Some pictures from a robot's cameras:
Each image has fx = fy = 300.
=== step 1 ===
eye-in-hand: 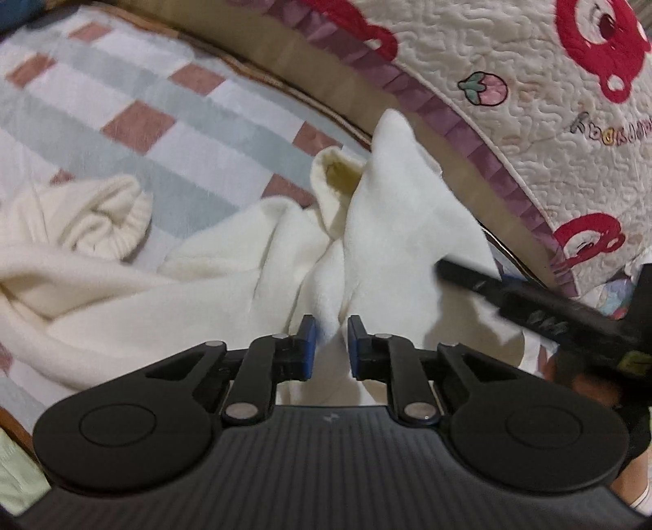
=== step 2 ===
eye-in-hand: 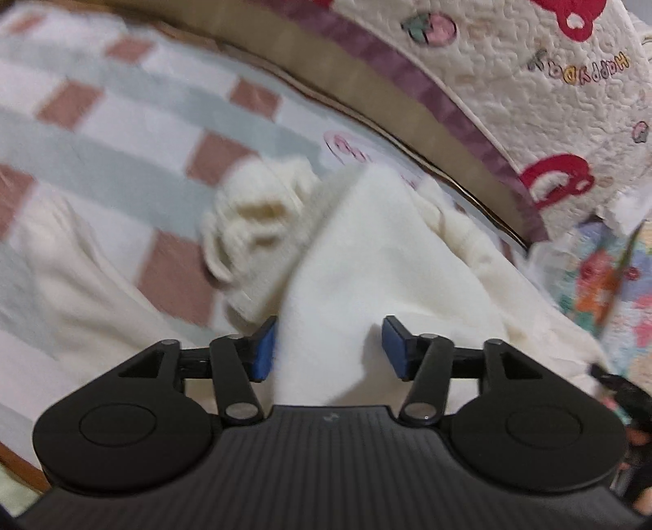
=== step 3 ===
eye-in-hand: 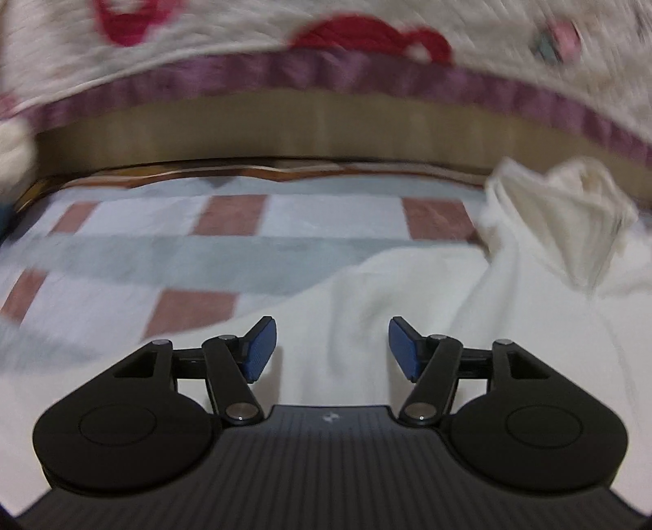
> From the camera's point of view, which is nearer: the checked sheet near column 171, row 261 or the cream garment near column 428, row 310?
Pretty sure it's the cream garment.
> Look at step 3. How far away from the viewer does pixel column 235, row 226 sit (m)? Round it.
Estimated at 0.28 meters.
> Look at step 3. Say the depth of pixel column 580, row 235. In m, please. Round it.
Its depth is about 0.18 meters.
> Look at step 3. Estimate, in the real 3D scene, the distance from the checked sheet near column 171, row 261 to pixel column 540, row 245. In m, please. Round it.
~0.32 meters
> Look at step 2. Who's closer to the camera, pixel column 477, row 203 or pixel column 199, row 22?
It's pixel column 199, row 22.
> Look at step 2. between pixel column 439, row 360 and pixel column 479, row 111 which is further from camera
Pixel column 479, row 111 is more distant.
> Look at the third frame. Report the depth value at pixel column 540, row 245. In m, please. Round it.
Around 0.21 meters.
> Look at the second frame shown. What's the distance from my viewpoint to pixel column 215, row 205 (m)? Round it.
Looks like 0.28 meters.
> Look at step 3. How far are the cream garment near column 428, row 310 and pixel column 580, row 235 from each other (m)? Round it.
My estimate is 0.15 meters.
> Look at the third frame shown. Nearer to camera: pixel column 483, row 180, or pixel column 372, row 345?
Pixel column 372, row 345 sits closer.
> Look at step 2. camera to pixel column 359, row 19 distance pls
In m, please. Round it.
0.34 meters from the camera.
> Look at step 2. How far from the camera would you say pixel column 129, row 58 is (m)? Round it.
About 0.27 meters.
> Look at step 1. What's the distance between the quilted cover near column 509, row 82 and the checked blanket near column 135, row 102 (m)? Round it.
approx 0.53 meters
